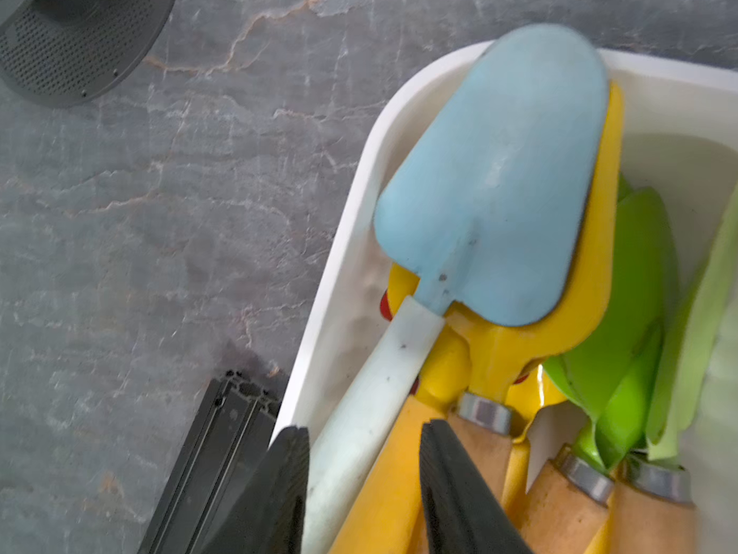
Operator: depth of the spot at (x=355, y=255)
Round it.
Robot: 0.15 meters
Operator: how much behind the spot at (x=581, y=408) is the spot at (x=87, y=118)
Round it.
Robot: 0.11 meters
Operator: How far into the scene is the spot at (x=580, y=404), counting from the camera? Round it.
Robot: 0.14 meters
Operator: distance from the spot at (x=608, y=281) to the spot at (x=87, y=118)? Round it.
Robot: 0.33 meters
